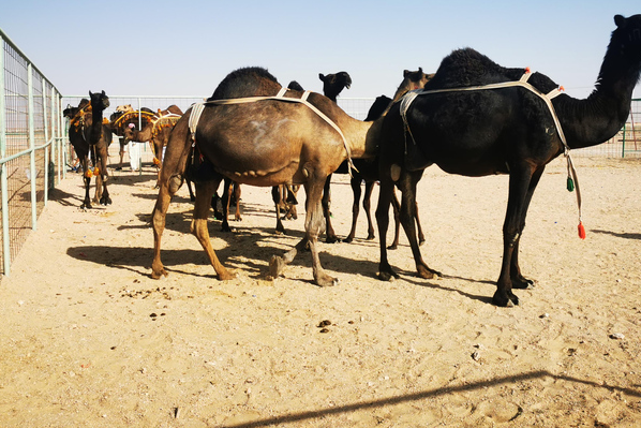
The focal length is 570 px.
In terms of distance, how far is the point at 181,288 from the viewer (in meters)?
5.96

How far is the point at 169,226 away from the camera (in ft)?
31.7

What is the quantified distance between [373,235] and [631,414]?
548 cm

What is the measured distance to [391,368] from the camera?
13.1ft

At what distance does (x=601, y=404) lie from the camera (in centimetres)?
338

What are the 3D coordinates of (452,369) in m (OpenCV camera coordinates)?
(0.92, 1.07, 3.94)

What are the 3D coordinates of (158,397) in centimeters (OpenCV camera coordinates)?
(-100, 113, 362)

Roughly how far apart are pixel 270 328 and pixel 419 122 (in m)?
2.52

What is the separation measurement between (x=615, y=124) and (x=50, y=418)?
196 inches

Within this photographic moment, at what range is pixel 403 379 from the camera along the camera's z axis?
150 inches

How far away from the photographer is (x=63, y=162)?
60.1ft

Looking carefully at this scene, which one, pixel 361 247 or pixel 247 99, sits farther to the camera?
pixel 361 247

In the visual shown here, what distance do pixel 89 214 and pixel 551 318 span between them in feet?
29.6

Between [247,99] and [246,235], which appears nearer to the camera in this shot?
[247,99]

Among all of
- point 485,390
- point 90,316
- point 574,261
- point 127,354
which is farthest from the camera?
point 574,261

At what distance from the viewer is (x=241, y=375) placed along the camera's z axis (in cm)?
392

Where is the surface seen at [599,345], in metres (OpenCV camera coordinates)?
(2.11, 1.00, 4.24)

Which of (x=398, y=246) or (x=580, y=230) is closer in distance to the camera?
(x=580, y=230)

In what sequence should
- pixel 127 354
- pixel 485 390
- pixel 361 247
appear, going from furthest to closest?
1. pixel 361 247
2. pixel 127 354
3. pixel 485 390

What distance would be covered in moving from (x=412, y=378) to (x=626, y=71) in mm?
3462

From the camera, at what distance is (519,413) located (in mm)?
3328

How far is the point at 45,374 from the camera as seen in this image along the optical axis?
391cm

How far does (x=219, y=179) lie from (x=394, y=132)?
6.47ft
